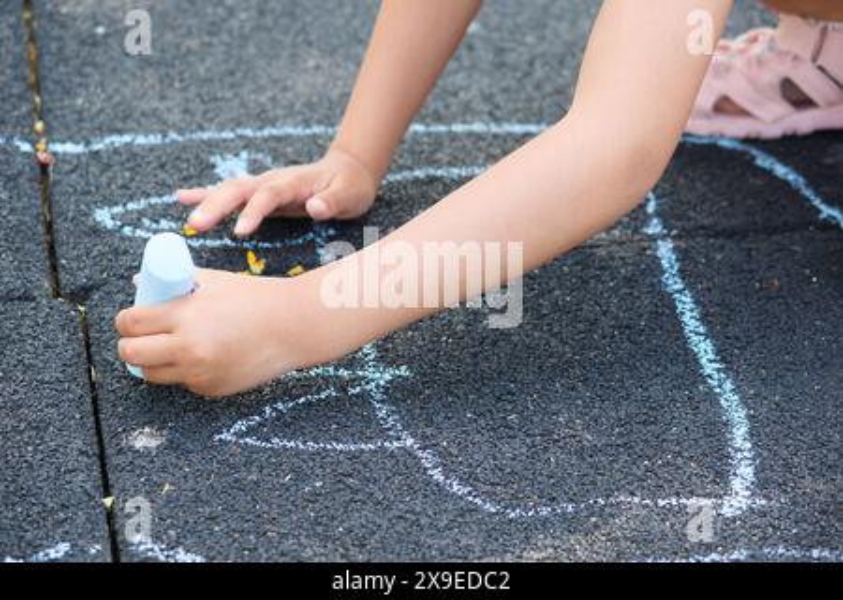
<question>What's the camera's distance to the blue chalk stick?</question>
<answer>4.0 feet.</answer>
